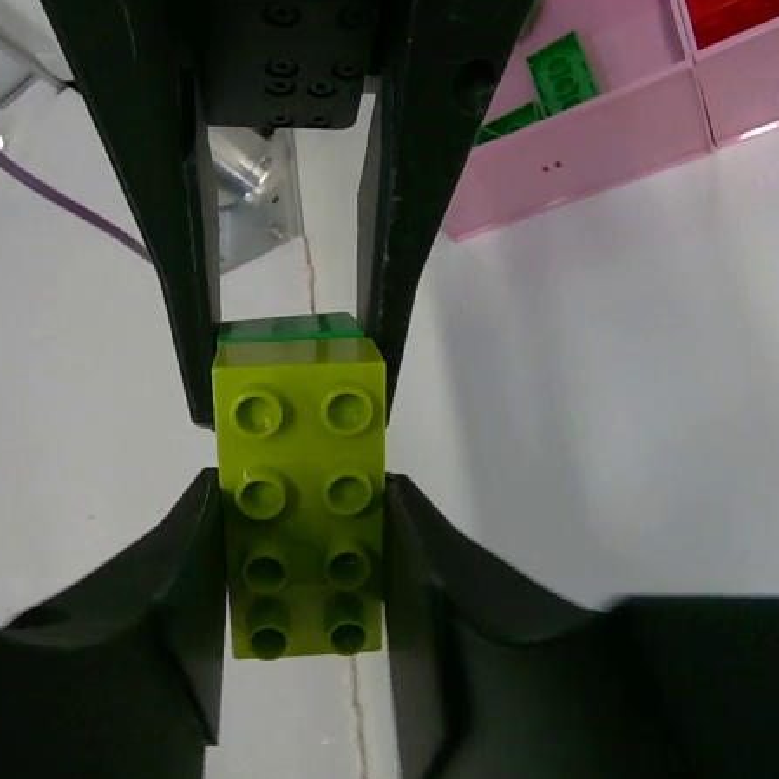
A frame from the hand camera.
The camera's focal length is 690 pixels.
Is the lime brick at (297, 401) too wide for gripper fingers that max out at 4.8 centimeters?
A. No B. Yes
A
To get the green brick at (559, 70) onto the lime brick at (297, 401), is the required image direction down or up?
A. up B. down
B
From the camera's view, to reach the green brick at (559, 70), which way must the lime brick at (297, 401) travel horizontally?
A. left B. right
B
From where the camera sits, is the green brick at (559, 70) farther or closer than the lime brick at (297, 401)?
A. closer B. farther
B
